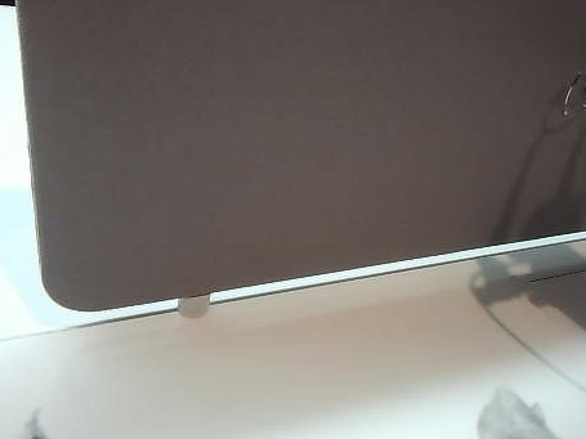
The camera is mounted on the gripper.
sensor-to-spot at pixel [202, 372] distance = 401 millimetres
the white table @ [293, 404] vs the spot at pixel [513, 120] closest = the white table @ [293, 404]
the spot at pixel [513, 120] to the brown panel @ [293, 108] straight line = 196 millimetres
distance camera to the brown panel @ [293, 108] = 362 millimetres
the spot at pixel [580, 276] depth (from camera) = 573 millimetres
